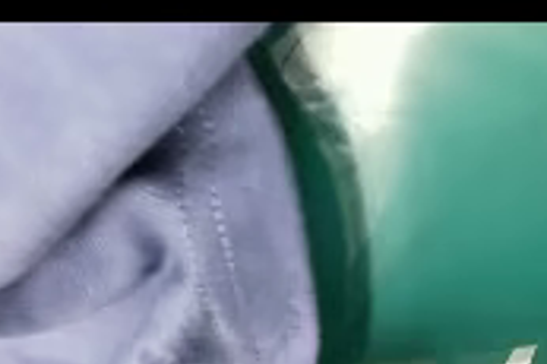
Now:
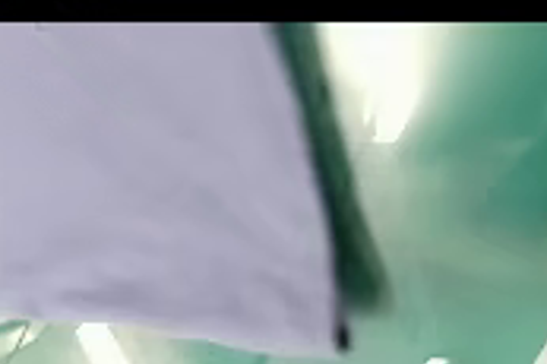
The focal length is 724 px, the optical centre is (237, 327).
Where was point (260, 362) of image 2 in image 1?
moved
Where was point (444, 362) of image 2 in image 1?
moved
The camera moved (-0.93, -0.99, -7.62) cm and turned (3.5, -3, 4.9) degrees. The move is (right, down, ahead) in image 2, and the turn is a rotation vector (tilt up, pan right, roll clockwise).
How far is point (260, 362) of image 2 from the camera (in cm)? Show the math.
Match in image 1: it moved, so can't triangulate
Depth by eye ≈ 25.4 cm
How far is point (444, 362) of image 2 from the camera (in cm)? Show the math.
Match in image 1: it moved, so can't triangulate
Depth by eye ≈ 21.8 cm
